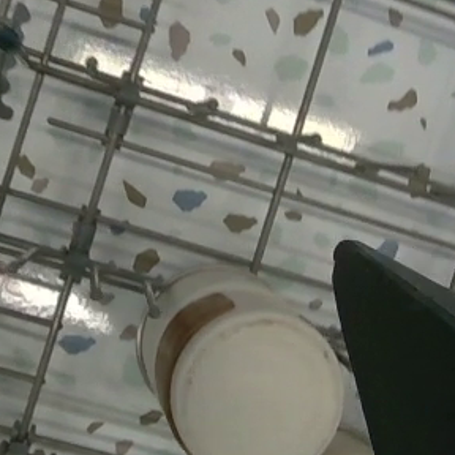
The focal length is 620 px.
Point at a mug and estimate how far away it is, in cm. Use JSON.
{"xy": [244, 376], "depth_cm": 22.3}
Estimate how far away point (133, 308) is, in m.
0.35
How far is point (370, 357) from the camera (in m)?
0.12
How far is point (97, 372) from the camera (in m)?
0.35
